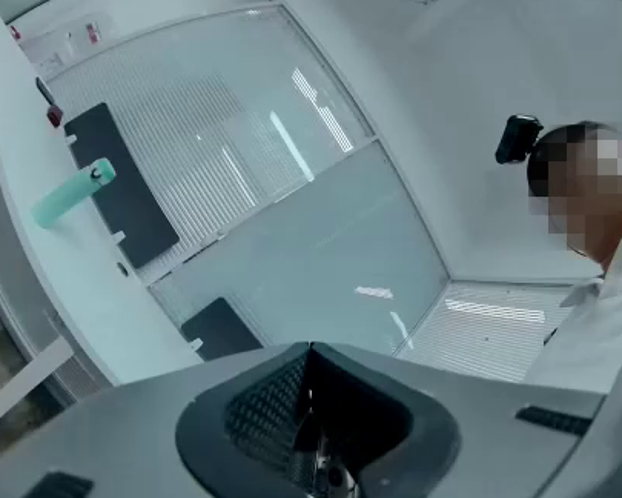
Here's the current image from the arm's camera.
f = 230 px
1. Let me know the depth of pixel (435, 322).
It's roughly 1.5 m from the lens.
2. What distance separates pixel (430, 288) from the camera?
Around 1.7 m.
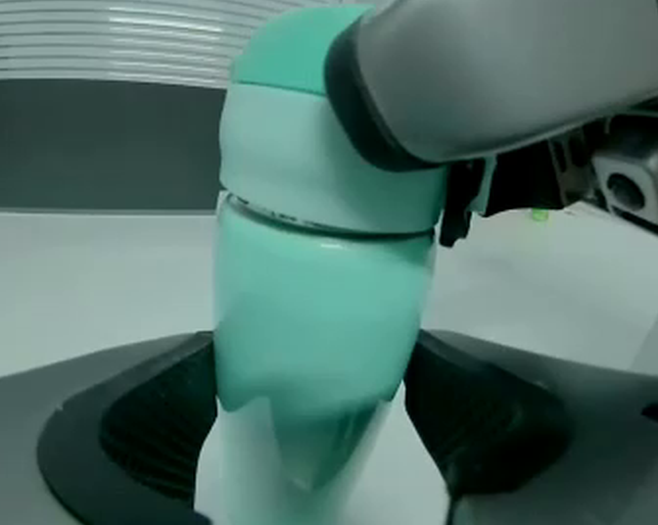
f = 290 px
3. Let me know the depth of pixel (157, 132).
It's roughly 0.5 m from the lens.
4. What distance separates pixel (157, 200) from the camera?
Around 0.5 m.
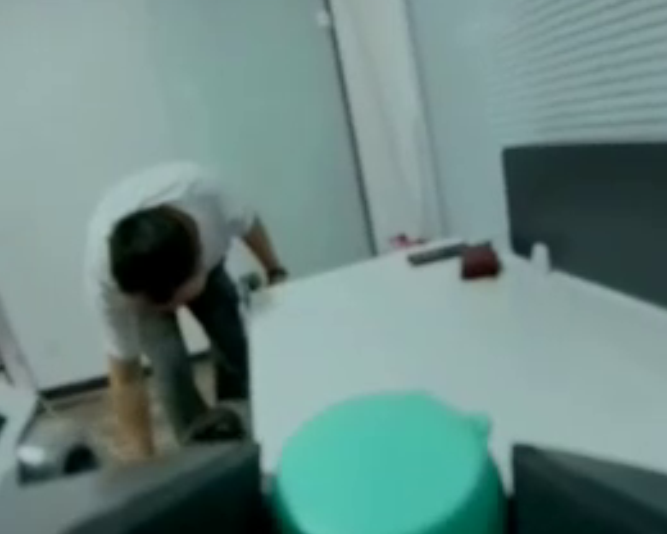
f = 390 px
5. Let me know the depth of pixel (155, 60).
It's roughly 1.8 m from the lens.
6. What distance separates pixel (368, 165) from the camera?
Around 2.4 m.
